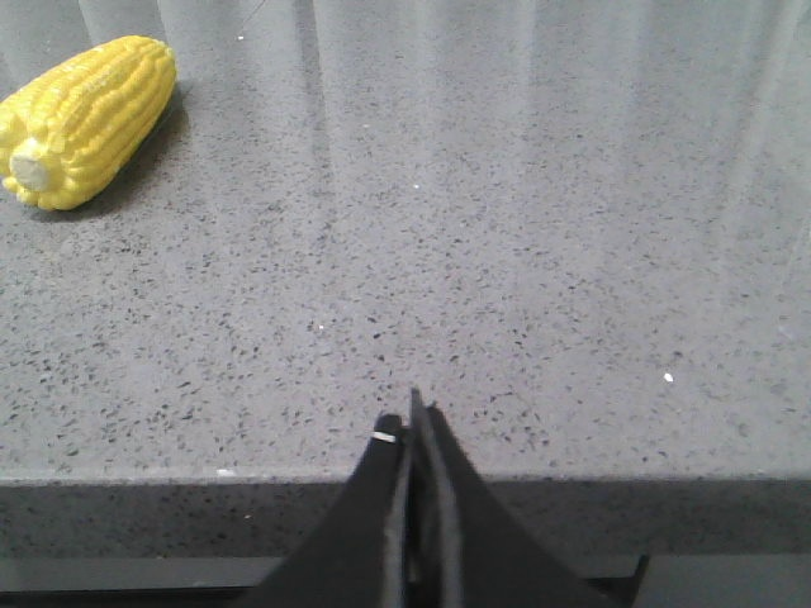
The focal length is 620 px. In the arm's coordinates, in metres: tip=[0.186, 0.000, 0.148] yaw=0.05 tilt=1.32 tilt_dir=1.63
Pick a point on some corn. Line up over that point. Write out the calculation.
Corn: pixel (71, 127)
Where the gripper would land: (429, 588)
Offset right in the image: about -0.140 m
Offset up in the image: about 0.177 m
Image right, in the arm's axes = (cos(yaw), sin(yaw)) = (cos(0.05), sin(0.05)) = (0.999, 0.050)
Image up, in the arm's axes = (-sin(yaw), cos(yaw)) = (-0.050, 0.999)
Move = offset right * image right + offset up * image up = -0.140 * (0.999, 0.050) + 0.177 * (-0.050, 0.999) = (-0.149, 0.170) m
Goal = tip + move = (0.186, 0.000) + (-0.149, 0.170) = (0.037, 0.170) m
Length of the move = sqrt((-0.149)^2 + 0.170^2) = 0.226 m
Lined up before the move (within 0.02 m)? 0.226 >= 0.02, so no
